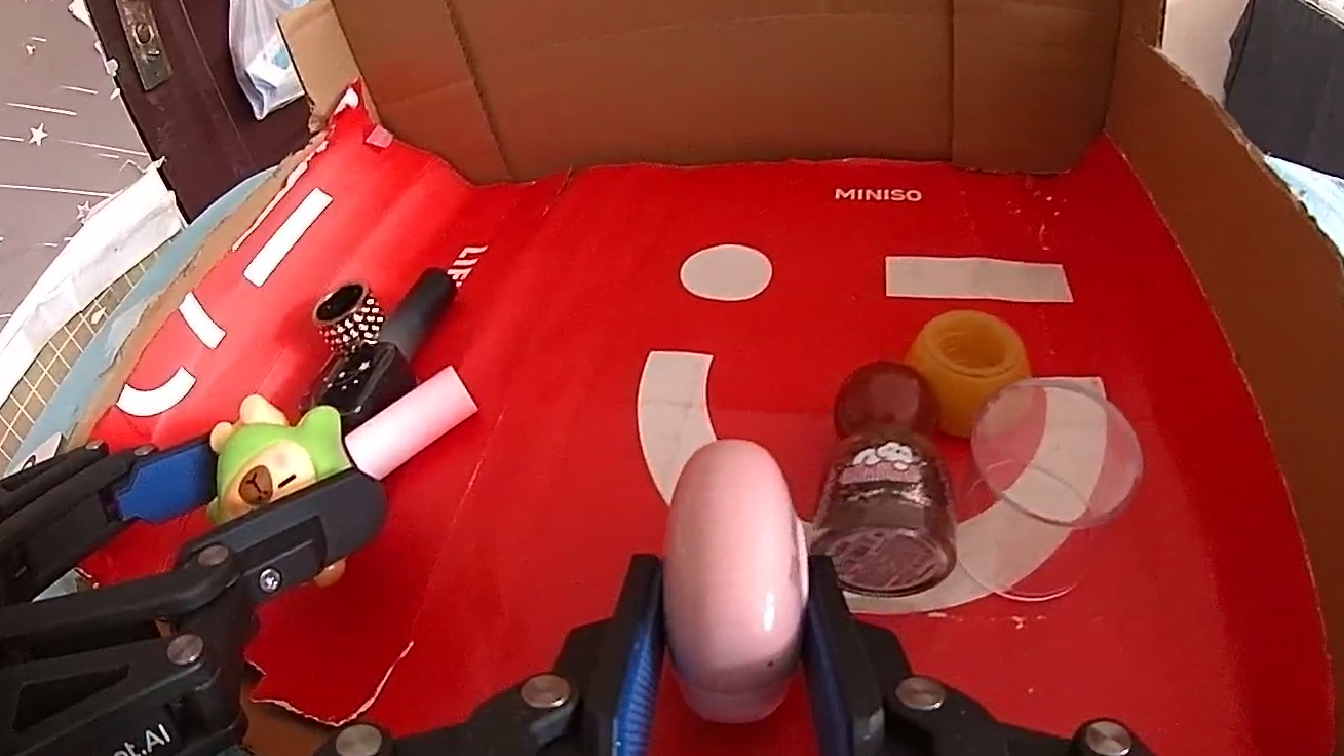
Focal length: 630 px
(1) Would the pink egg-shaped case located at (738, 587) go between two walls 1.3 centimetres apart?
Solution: no
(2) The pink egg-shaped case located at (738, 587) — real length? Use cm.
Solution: 5.3 centimetres
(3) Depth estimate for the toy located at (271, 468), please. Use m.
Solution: 0.119 metres
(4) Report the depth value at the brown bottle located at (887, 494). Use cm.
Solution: 12.0 centimetres
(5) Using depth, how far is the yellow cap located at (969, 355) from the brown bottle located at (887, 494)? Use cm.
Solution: 5.8 centimetres
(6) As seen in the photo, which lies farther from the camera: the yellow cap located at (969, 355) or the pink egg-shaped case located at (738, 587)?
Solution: the yellow cap
